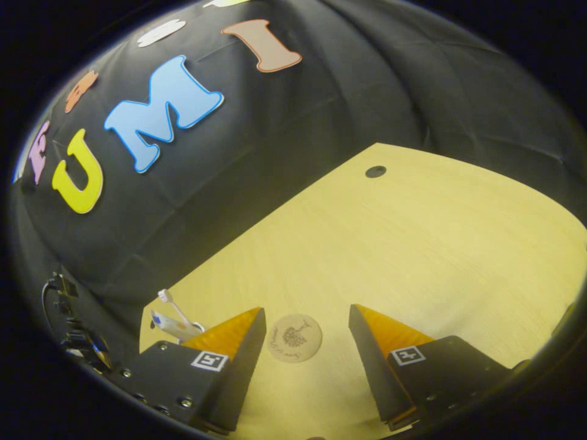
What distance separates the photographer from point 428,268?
20.9 cm

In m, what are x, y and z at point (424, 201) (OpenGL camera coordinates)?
(0.221, 0.041, -0.289)

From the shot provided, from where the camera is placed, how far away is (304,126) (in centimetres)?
48.9

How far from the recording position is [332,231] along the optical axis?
363 mm

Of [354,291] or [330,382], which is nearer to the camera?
[330,382]

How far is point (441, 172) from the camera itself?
314 mm

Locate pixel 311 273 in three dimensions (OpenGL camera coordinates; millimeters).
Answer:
(29, -96, -311)

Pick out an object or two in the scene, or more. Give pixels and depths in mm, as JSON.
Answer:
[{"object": "coaster", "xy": [294, 338], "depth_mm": 229}]

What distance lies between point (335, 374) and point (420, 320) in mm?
123

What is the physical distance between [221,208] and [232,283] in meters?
0.259

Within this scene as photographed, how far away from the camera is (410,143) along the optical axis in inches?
22.32

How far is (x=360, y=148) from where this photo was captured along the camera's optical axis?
0.561 meters

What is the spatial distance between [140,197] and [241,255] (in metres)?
0.382

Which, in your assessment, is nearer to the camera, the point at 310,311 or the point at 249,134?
the point at 310,311

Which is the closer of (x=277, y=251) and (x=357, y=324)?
(x=357, y=324)

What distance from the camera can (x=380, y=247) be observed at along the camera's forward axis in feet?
0.918

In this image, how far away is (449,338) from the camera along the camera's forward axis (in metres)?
0.062

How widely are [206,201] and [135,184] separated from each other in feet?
0.811
